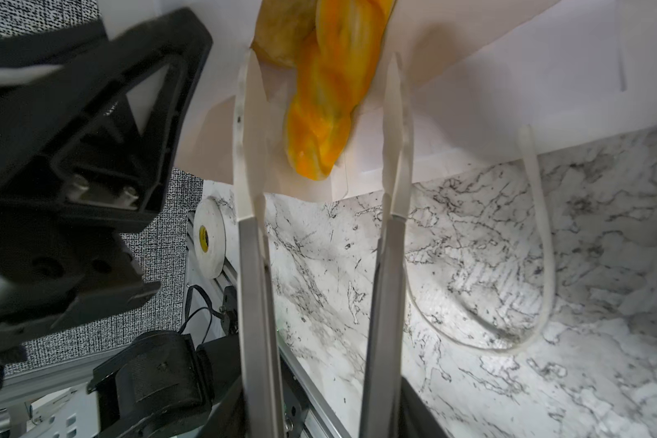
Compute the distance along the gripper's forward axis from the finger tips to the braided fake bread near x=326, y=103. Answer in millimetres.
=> Approximately 134 mm.
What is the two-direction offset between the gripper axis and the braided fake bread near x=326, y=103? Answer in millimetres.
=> Right by 4 mm, up by 77 mm.
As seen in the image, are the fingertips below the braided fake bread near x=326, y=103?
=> Yes.
